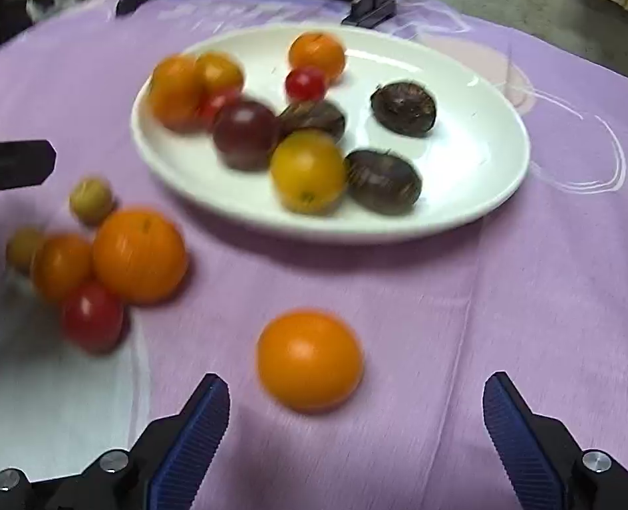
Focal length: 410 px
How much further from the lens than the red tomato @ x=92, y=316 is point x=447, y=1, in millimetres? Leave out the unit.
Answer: 730
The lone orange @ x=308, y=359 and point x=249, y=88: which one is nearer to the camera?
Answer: lone orange @ x=308, y=359
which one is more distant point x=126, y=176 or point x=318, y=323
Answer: point x=126, y=176
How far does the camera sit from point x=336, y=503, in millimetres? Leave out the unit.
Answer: 129
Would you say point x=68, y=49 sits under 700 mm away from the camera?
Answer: yes
